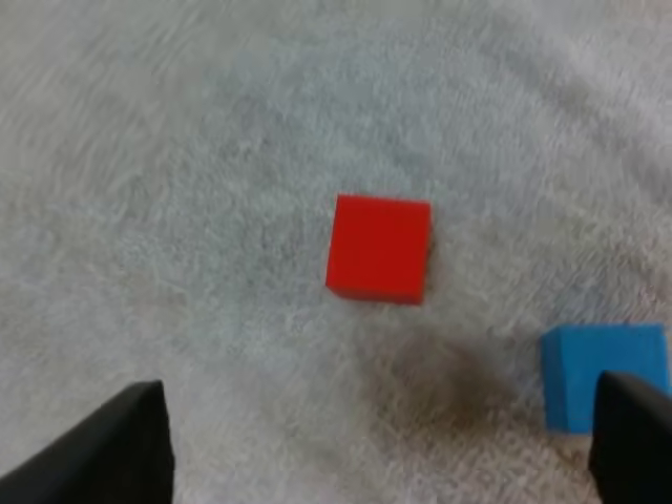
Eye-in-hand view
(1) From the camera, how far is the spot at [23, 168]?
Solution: The depth is 0.306 m.
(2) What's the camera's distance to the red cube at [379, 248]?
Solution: About 0.254 m from the camera.
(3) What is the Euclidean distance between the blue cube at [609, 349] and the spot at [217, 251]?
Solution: Around 0.169 m, point to point.
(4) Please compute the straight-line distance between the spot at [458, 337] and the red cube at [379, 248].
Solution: 0.057 m or so.
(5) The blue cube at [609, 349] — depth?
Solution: Close to 0.237 m.
